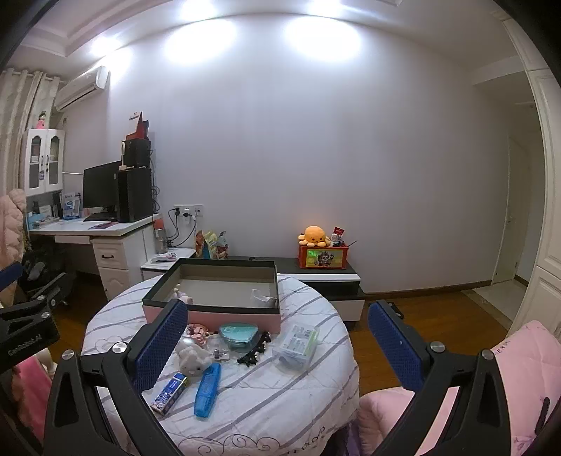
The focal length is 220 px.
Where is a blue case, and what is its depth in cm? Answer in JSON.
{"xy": [207, 391], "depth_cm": 23.1}
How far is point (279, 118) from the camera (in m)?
1.376
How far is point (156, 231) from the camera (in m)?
1.444
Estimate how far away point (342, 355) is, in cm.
32.3
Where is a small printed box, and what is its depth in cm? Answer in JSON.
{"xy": [310, 257], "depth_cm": 142.7}
